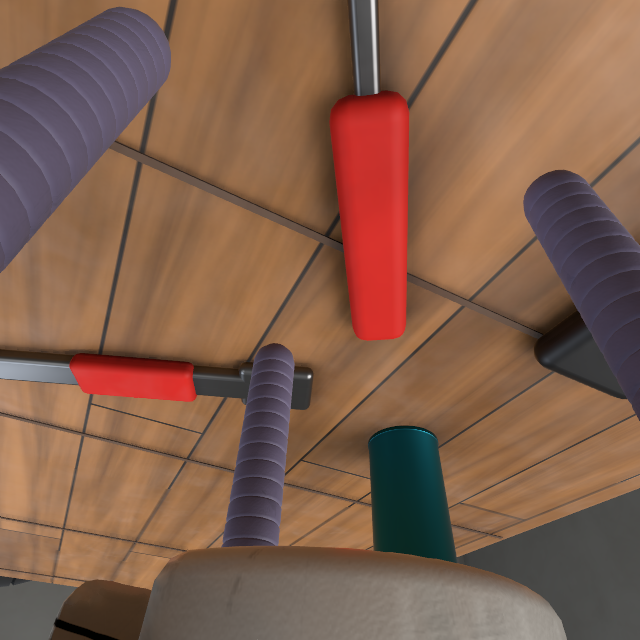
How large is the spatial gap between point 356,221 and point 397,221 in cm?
1.8

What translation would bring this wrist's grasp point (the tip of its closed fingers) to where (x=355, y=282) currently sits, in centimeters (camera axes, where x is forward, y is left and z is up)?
(7.2, -1.6, -1.3)

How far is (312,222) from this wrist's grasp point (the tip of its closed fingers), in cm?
7.0

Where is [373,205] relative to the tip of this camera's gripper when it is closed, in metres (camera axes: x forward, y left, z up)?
(0.040, -0.020, 0.016)

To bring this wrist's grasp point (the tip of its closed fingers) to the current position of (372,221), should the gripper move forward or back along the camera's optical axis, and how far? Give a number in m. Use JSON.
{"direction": "forward", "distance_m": 0.046}

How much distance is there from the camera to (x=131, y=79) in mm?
79

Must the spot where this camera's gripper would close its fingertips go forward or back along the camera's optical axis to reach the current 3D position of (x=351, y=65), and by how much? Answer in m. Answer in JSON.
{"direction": "forward", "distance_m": 0.020}

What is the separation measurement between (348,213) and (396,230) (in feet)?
0.075

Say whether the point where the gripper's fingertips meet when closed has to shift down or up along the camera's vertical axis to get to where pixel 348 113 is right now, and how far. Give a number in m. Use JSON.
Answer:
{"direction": "up", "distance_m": 0.043}

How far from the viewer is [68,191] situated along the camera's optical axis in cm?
6.3

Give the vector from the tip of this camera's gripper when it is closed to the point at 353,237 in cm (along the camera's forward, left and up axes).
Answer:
(5.3, -1.3, 0.5)

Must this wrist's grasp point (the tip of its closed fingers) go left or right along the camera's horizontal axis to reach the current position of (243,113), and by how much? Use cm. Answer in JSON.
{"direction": "left", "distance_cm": 3.3}

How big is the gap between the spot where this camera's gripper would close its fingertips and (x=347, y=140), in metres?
0.042

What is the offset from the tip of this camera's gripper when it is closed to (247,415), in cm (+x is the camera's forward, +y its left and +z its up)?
(1.7, 2.8, -6.6)

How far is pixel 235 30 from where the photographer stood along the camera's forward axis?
0.150 meters

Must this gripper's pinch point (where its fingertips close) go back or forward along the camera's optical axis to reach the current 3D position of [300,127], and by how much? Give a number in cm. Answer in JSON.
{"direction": "forward", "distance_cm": 3.6}

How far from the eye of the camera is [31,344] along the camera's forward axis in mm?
280

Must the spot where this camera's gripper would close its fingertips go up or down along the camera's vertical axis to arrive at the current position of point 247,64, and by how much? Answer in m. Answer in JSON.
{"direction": "up", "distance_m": 0.063}

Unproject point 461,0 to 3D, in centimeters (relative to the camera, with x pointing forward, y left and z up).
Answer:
(14.2, -4.7, 10.7)

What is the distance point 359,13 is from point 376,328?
140 millimetres
